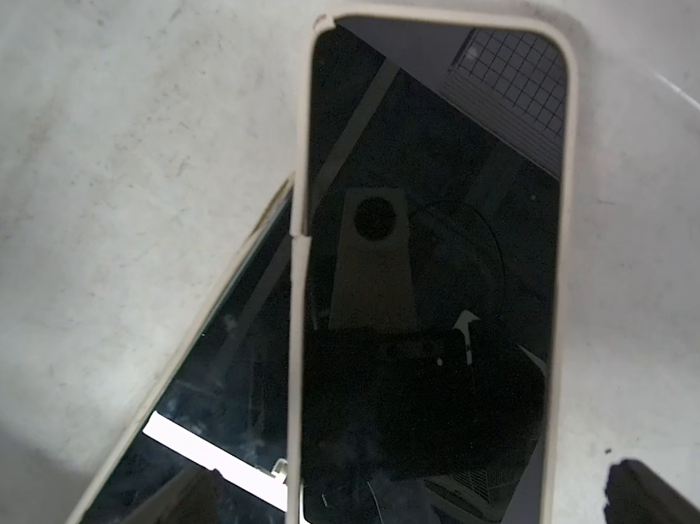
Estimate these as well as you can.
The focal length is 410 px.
Q: My hand camera: how far up or down to the cream-cased phone at pixel [426, 299] from my aim in centimeters? Round it.
A: up 2
Q: Is the storage box at pixel [17, 146] left or right of the gripper, and by how much in centimeters? Round it.
A: left 12
Q: By how much should the gripper move forward to bring its tips level with the cream-cased phone at pixel [426, 299] in centimeters? Round it. Leave out the unit.
A: 5
Q: How far ahead along the tool axis is the storage box at pixel [17, 146] from the TCP in centimeters? Round it. Leave out the unit.
A: 6
